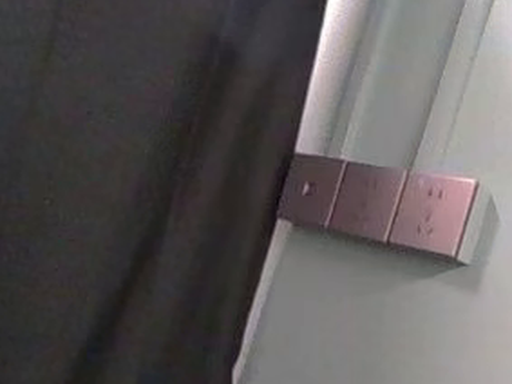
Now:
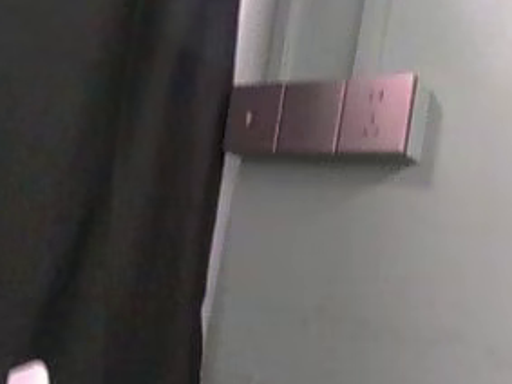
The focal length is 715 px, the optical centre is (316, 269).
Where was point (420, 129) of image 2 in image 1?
[474, 235]
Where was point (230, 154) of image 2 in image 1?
[282, 220]
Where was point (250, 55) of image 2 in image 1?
[314, 129]
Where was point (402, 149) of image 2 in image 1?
[454, 252]
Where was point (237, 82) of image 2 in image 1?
[299, 150]
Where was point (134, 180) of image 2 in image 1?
[186, 237]
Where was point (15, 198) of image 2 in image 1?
[69, 245]
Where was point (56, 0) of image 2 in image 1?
[135, 58]
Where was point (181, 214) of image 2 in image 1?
[227, 274]
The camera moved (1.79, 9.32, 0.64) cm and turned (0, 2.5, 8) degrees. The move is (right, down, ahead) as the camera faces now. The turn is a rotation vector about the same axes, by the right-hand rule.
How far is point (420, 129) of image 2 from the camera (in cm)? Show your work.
Match in image 1: (474, 235)
Lens distortion: small
Without the rotation = (474, 235) rotated by (0, -2.5, -8) degrees = (435, 216)
Disparity in y = 216 - 129 = 87 px
Pixels from centre = 216 - 269 = -53 px
Depth = (focal length × move down - pixels from centre × move ahead) / disparity = (715 × 9.32 - (-53) × 0.64) / 87 = (6663.8 - (-33.92)) / 87 = 6697.72 / 87 = 77.0 cm
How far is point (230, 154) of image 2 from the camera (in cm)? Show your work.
Match in image 1: (282, 220)
Lens distortion: small
Without the rotation = (282, 220) rotated by (0, -2.5, -8) degrees = (244, 227)
Disparity in y = 227 - 154 = 73 px
Pixels from centre = 227 - 269 = -42 px
Depth = (focal length × move down - pixels from centre × move ahead) / disparity = (715 × 9.32 - (-42) × 0.64) / 73 = (6663.8 - (-26.88)) / 73 = 6690.68 / 73 = 91.7 cm
